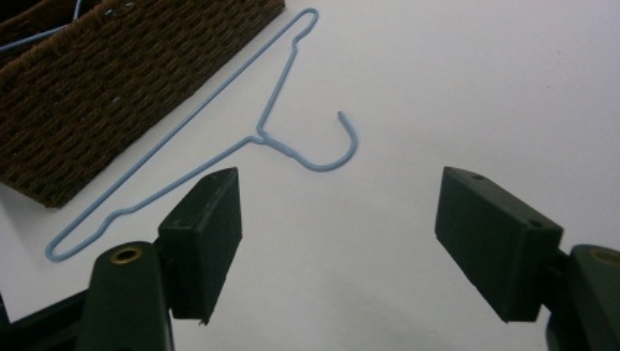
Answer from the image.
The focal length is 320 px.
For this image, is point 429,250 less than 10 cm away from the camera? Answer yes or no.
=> No.
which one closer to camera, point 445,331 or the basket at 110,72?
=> Point 445,331.
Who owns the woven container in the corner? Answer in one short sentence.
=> I can't tell from the photo who owns it.
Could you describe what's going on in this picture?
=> A light blue clothes hanger lies on a plain white surface, next to a brown woven basket in the upper left corner. Something thin and blue can also be seen inside the basket. Two dark gripper fingers reach in from the lower left and right, with an open gap between them.
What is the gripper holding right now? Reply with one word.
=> Nothing
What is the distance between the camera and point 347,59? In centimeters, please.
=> Approximately 32.2 cm.
